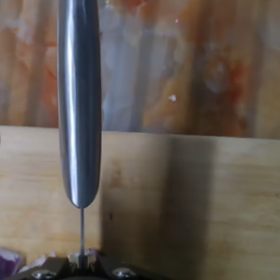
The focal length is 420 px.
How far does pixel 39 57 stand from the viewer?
0.31 m

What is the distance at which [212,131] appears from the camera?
0.32 m

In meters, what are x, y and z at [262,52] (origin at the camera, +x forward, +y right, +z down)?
(0.322, 0.088, -0.064)

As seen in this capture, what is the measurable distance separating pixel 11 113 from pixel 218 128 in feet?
0.50

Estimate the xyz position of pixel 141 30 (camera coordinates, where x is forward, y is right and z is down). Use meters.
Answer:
(0.319, 0.001, -0.082)

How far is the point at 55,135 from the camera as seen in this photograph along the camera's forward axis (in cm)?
29.2

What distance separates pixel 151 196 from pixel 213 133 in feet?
0.22

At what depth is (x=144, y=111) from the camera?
1.035 feet

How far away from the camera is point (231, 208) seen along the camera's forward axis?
0.29 meters

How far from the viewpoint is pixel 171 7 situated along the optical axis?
1.053 feet

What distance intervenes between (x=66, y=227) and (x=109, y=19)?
156 millimetres

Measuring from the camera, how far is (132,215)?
0.29 metres

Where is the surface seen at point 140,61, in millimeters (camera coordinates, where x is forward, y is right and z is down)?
(318, 0, -59)

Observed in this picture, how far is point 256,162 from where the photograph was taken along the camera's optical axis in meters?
0.30

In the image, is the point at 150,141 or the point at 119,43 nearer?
the point at 150,141

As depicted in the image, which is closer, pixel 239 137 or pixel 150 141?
pixel 150 141

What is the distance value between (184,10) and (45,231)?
19.0 centimetres

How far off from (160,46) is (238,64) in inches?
2.28

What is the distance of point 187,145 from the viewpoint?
0.30m

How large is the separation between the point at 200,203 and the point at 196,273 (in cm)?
4.7
